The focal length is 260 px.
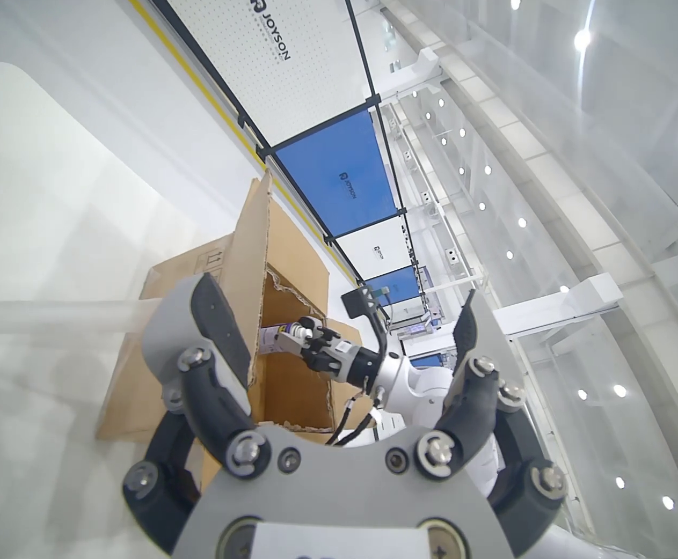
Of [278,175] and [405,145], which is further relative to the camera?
[405,145]

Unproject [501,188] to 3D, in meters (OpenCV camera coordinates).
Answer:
(4.022, -2.270, 6.167)

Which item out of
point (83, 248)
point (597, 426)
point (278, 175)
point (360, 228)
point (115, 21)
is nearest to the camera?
point (83, 248)

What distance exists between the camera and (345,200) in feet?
9.356

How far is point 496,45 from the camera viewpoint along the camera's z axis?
494.4cm

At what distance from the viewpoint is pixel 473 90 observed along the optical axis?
19.071ft

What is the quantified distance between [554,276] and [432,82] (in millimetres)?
5668

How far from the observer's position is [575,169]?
459.9cm

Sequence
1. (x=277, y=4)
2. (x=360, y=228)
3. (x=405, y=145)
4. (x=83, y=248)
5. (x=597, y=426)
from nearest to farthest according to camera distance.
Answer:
1. (x=83, y=248)
2. (x=277, y=4)
3. (x=360, y=228)
4. (x=597, y=426)
5. (x=405, y=145)

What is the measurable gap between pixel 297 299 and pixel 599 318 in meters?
6.901

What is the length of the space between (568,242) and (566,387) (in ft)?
10.218

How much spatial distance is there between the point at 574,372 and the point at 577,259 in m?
2.422

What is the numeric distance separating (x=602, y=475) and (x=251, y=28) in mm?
8506

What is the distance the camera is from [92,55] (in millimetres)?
1011

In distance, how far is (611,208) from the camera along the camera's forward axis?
4.236 m

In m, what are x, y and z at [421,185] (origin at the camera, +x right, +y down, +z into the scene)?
(2.261, -2.595, 6.991)

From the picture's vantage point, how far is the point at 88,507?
0.235 m

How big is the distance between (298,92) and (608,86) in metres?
4.653

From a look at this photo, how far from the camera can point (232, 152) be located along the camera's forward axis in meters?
1.877

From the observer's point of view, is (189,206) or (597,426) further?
(597,426)

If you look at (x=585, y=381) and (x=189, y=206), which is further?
(x=585, y=381)

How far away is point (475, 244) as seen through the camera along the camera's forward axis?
261.43 inches

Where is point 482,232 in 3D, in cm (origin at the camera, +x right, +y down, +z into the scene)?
(381.5, -126.6, 670.7)
